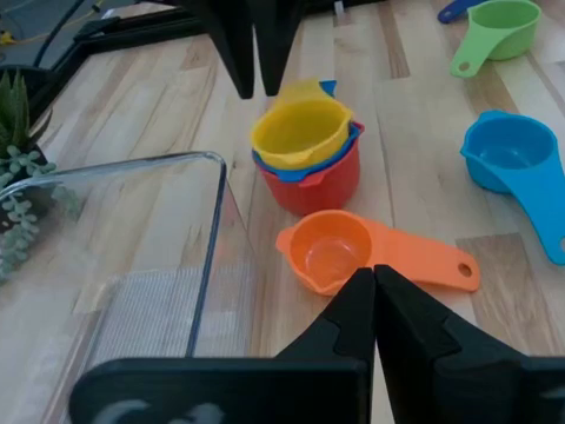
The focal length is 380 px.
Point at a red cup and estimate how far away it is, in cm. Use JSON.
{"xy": [325, 190], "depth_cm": 28.4}
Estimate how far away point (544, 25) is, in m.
0.443
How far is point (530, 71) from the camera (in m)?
0.391
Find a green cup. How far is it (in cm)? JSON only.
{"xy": [503, 19], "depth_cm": 42.1}
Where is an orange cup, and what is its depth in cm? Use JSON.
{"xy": [336, 243], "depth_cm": 28.2}
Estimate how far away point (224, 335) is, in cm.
26.1
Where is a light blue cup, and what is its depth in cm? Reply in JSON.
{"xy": [511, 152], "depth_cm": 31.2}
